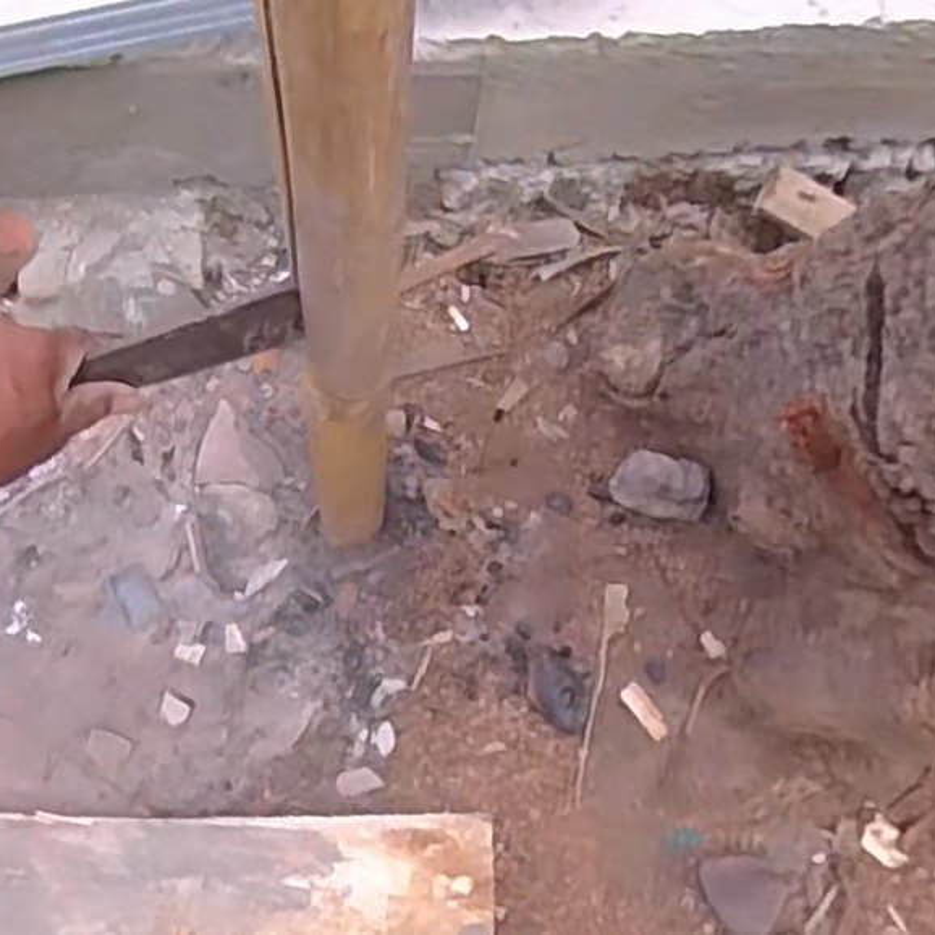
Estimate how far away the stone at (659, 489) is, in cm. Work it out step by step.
Opposite edges: (609, 479), (708, 503)
Real size ≈ 8.7 cm
Size in pixels = √((708 − 609)² + (503 − 479)²) = 102 px
Focal length ≈ 1050 px
Depth = focal length × real size ÷ size in pixels = 1050 × 8.7 ÷ 102 = 89.6 cm
